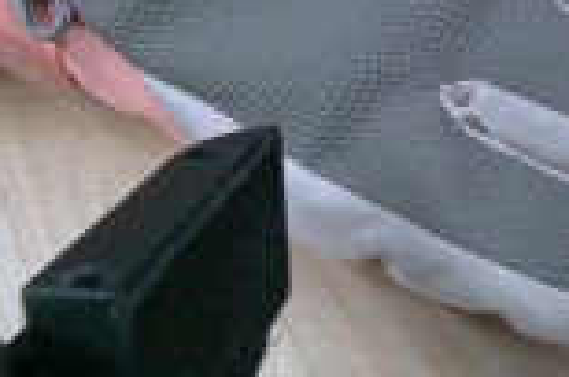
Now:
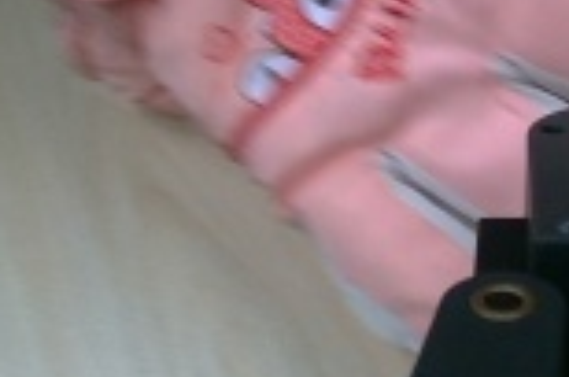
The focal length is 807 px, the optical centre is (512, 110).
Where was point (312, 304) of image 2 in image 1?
hidden
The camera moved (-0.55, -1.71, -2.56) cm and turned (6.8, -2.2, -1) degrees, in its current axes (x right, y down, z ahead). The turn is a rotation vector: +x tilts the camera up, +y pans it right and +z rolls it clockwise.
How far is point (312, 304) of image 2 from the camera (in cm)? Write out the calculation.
Match in image 1: hidden, so can't triangulate
Depth ≈ 19.1 cm
